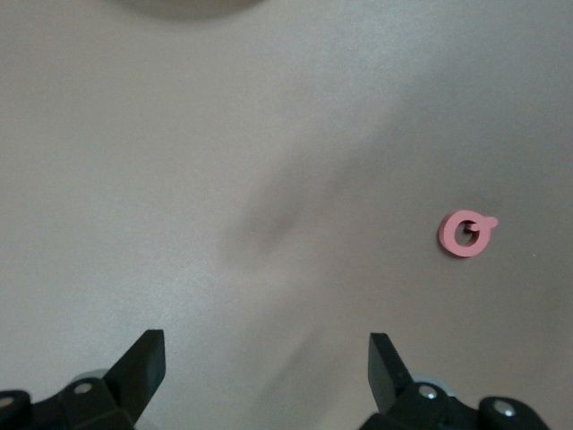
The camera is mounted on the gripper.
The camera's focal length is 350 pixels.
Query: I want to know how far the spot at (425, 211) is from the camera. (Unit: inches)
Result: 9.6
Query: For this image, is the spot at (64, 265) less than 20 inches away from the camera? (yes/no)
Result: Yes.
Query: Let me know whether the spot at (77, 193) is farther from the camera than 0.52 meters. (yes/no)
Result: No.
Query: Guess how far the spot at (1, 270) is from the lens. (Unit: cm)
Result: 24.5
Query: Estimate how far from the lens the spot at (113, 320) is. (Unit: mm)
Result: 248
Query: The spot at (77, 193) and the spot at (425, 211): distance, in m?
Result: 0.244
